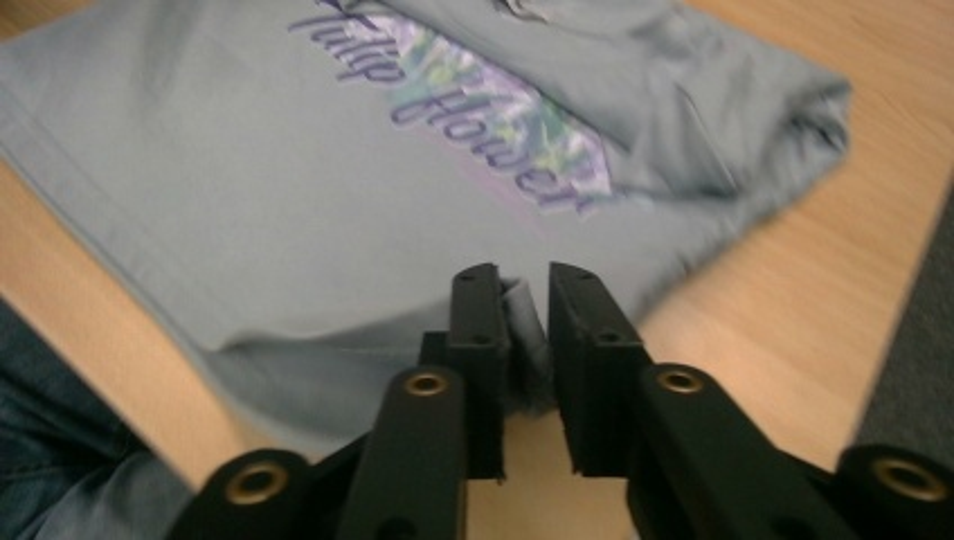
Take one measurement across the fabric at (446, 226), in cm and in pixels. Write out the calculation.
Actual size ≈ 29.8 cm
Endpoints: (70, 226), (750, 226)
Apparent size = 750 − 70 = 680 px
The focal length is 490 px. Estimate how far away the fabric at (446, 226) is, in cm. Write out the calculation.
Depth = focal length × actual size / apparent size = 490 × 29.8 / 680 = 21.5 cm
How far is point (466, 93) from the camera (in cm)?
25.1
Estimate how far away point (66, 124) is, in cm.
23.2
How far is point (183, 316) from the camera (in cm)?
18.9
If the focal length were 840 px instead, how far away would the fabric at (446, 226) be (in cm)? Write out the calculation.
Depth = focal length × actual size / apparent size = 840 × 29.8 / 680 = 36.8 cm
